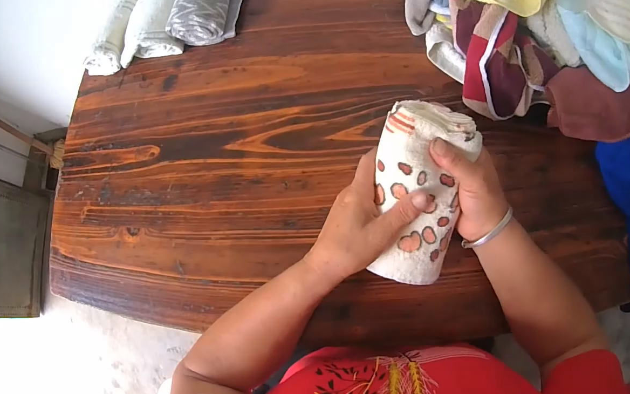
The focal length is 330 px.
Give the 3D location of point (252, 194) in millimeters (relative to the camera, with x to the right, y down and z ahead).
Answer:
(-78, -2, 412)

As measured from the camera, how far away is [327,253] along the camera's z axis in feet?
0.998

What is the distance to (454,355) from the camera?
26.9cm

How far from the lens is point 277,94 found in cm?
43.6

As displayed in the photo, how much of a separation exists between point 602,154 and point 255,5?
582 millimetres

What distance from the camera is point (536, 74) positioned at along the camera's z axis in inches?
11.85

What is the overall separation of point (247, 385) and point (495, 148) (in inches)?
15.94

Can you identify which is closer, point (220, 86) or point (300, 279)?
point (300, 279)

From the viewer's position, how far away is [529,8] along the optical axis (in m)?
0.285

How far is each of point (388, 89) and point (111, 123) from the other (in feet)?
1.476

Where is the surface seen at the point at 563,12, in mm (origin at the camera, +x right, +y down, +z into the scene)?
(297, -217, 269)

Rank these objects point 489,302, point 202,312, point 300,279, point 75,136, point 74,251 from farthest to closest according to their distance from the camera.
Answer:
1. point 75,136
2. point 74,251
3. point 202,312
4. point 489,302
5. point 300,279

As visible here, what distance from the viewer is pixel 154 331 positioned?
1.210 meters

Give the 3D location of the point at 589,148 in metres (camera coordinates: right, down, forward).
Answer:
(0.391, -0.060, 0.352)

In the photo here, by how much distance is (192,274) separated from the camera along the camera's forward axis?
16.04 inches

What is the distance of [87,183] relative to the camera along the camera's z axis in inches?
18.24

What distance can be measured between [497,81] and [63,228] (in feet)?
2.260

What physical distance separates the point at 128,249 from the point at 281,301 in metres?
0.267

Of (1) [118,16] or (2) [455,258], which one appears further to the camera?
(1) [118,16]

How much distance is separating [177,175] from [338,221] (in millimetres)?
252

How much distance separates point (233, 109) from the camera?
1.454ft

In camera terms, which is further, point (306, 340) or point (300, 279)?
point (306, 340)

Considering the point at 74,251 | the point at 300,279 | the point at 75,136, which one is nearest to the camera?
the point at 300,279
